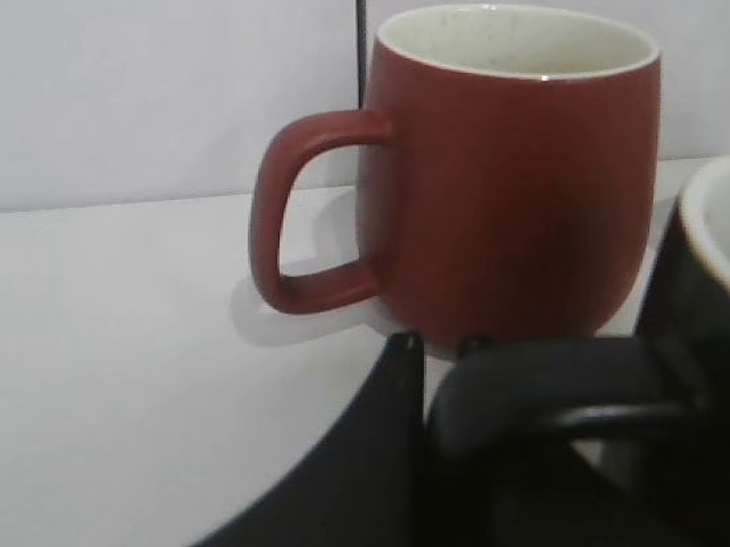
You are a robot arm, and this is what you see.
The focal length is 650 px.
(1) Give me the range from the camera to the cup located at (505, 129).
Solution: That's 15.2 cm.
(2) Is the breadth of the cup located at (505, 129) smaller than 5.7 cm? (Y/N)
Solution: N.
